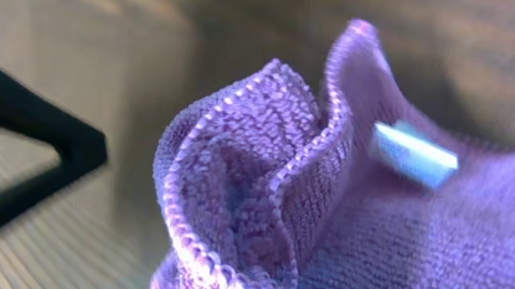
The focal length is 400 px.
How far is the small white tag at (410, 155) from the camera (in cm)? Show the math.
True size: about 1.5 cm
Opposite edges: (400, 174), (423, 134)
Size in pixels = sqrt((423 - 400)^2 + (174 - 134)^2) = 46 px
Distance = focal length * true size / size in pixels = 400 * 1.5 / 46 = 13.0 cm
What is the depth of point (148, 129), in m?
0.205
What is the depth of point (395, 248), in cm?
13.0
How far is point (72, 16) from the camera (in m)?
0.265
